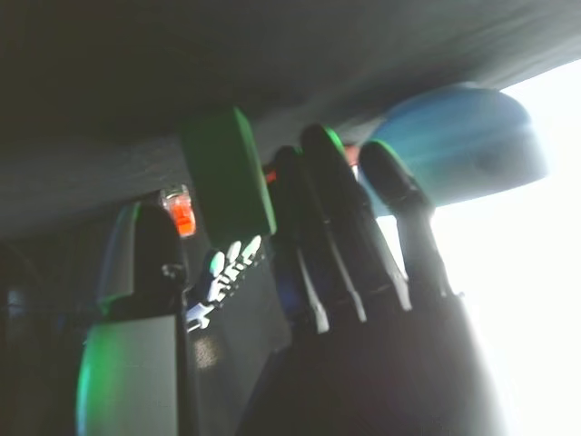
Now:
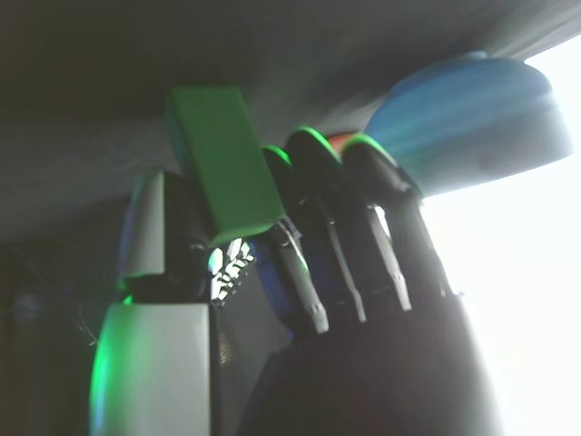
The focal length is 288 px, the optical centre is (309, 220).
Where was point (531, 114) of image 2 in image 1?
[515, 140]
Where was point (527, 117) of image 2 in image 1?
[512, 142]
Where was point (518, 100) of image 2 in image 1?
[504, 127]
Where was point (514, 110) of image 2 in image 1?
[500, 135]
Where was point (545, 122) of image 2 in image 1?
[527, 147]
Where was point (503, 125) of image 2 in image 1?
[490, 149]
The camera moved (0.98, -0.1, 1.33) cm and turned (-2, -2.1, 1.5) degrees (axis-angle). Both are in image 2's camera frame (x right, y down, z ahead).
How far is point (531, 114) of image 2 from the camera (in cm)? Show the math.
In image 1: (515, 140)
Lens distortion: too large to triangulate
Estimated depth ≈ 13.5 cm
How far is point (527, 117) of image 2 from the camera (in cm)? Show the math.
In image 1: (512, 142)
Lens distortion: too large to triangulate
Estimated depth ≈ 13.5 cm
